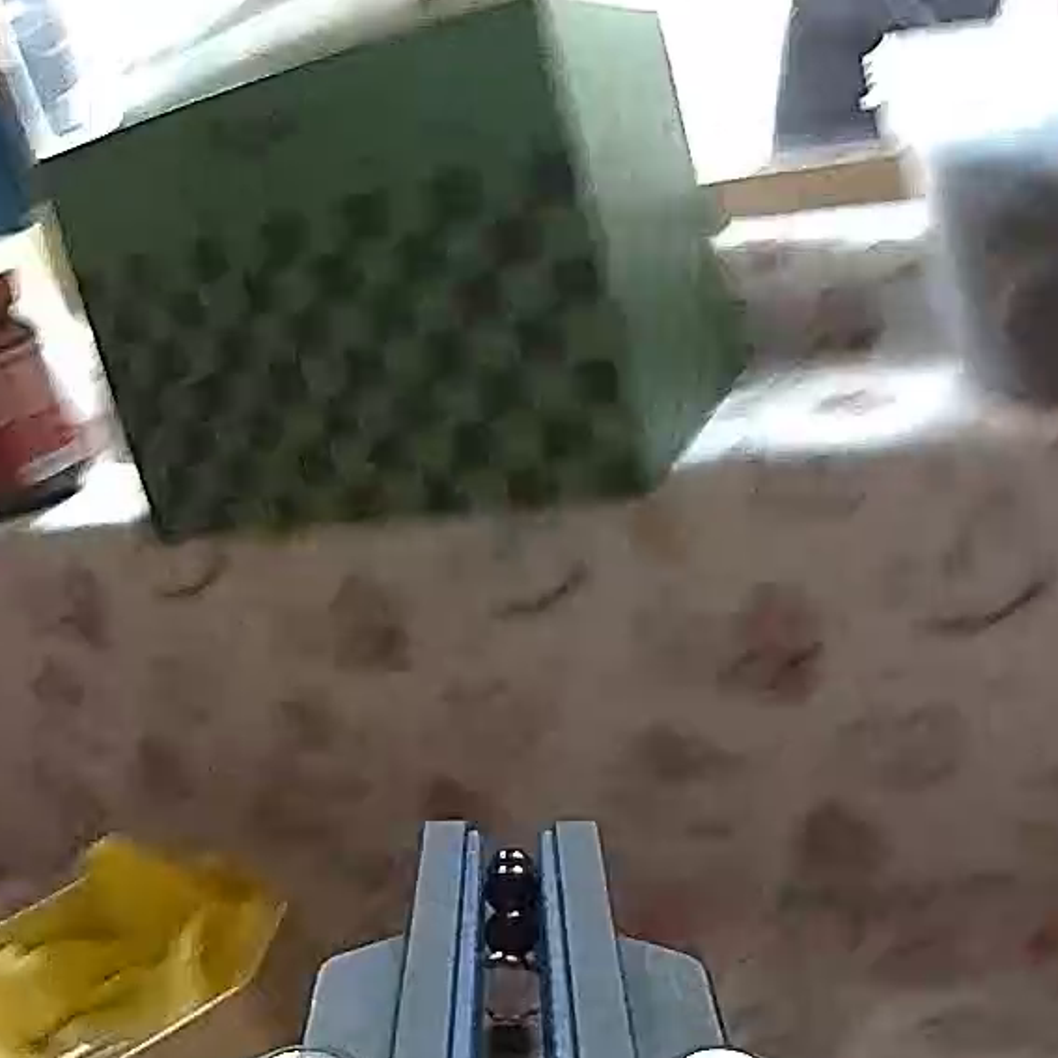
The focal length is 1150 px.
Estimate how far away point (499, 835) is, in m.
0.396
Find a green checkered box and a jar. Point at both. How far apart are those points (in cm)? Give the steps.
Green checkered box: at (398, 278), depth ≈ 29.6 cm
Jar: at (25, 448), depth ≈ 45.6 cm
Difference across the image ≈ 17.9 cm
Depth difference = 45.6 - 29.6 = 16.0 cm
Total distance = √(difference across the image² + depth difference²) = √(17.9² + 16.0²) = 24.0 cm
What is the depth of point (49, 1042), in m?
0.330
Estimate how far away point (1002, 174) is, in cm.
27.2
